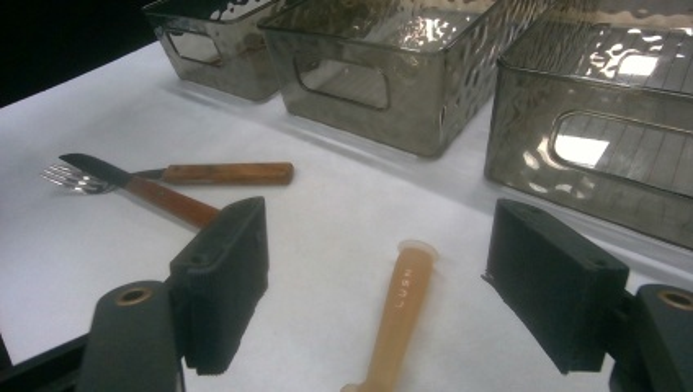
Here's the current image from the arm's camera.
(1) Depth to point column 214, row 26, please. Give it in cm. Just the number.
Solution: 29.6
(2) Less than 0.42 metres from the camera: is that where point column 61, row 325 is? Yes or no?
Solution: Yes
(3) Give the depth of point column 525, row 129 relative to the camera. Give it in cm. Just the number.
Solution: 18.2
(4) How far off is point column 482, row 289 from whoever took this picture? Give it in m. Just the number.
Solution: 0.173
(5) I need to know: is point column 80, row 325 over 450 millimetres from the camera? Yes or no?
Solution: No
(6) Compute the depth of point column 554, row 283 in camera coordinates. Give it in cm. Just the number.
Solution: 7.3
